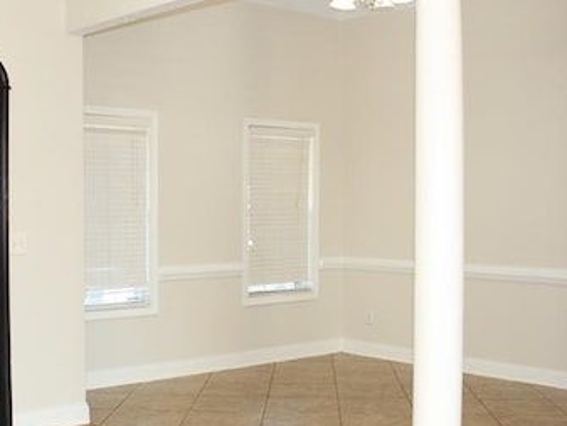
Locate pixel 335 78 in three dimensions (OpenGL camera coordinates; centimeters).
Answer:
(46, 119, -808)

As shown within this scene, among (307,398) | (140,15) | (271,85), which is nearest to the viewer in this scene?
(140,15)

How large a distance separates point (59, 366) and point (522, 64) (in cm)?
400

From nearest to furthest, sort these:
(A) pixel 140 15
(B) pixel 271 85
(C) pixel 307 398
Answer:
(A) pixel 140 15 < (C) pixel 307 398 < (B) pixel 271 85

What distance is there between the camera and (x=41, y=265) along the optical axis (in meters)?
5.33

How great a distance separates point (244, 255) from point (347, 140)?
149 cm

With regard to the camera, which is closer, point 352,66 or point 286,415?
point 286,415

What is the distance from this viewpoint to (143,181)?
6.77 meters

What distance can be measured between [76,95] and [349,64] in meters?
3.22

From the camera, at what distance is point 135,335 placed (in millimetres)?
6695

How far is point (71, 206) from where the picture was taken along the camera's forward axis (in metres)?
5.46

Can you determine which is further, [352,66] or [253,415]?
[352,66]

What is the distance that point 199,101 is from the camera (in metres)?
7.08

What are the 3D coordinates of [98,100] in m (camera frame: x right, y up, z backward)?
(-1.32, 0.81, -6.45)

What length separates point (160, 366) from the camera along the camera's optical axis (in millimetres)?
6849

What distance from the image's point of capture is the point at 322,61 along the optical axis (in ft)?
26.2

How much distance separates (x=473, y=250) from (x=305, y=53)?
2.23 metres

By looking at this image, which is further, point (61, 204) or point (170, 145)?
point (170, 145)

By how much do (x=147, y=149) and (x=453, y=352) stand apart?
3.79 m

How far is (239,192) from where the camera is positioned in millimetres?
7371

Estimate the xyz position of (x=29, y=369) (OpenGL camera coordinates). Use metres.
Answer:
(-1.50, -0.92, -5.28)

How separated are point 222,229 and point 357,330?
164 cm

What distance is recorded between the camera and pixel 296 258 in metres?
7.88
